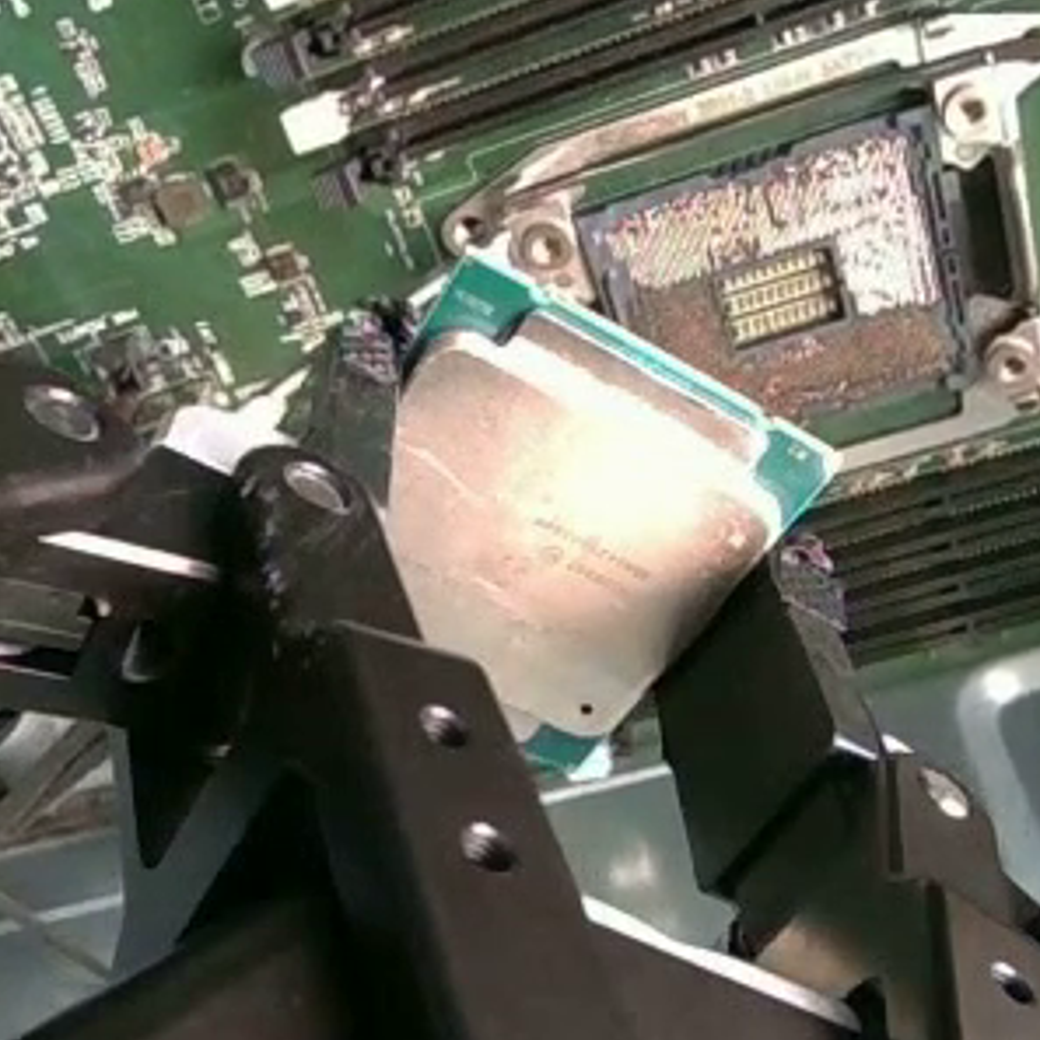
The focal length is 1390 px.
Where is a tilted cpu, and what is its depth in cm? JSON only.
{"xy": [572, 491], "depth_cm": 14.8}
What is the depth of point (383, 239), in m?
0.236
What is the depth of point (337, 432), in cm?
13.1
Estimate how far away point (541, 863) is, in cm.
8.2
